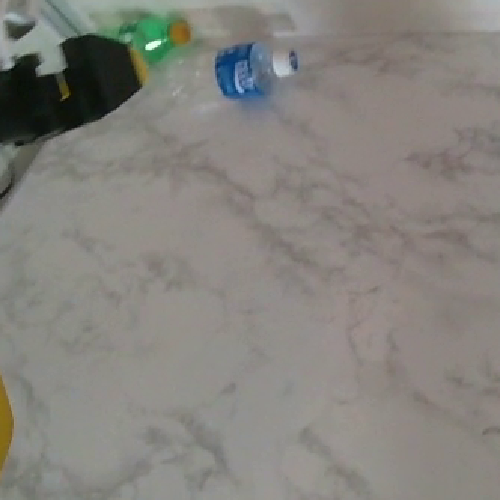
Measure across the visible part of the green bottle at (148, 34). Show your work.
True span ~ 6.6 cm
Opposite edges: (141, 16), (158, 61)
Span in pixels = sqrt((158 - 141)**2 + (61 - 16)**2) = 48 px
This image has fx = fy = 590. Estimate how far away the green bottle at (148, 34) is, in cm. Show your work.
Distance = focal length * true span / span in pixels = 590 * 6.6 / 48 = 81.1 cm
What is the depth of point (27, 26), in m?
0.454
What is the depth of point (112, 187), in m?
0.745
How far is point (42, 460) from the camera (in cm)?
56.2
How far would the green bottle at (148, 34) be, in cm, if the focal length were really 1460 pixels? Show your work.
Distance = focal length * true span / span in pixels = 1460 * 6.6 / 48 = 200.8 cm
